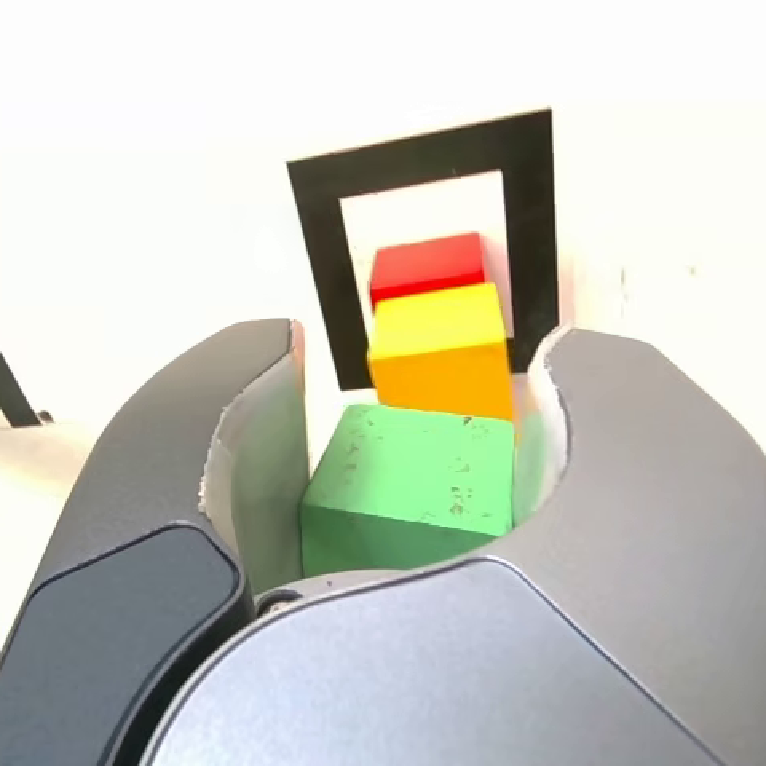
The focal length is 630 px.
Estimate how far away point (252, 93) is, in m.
0.230
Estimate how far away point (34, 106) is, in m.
0.248
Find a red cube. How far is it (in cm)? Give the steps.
Position in the image: (438, 264)
Endpoints: (371, 279), (483, 254)
Apparent size = √((483 - 371)² + (279 - 254)²) = 115 px
Physical size ≈ 4.1 cm
Distance = focal length × physical size / apparent size = 630 × 4.1 / 115 = 22.5 cm
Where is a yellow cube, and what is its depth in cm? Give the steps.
Position in the image: (438, 355)
Endpoints: (371, 367), (507, 350)
Apparent size = √((507 - 371)² + (367 - 350)²) = 137 px
Physical size ≈ 4.0 cm
Distance = focal length × physical size / apparent size = 630 × 4.0 / 137 = 18.4 cm
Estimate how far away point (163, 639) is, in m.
0.062
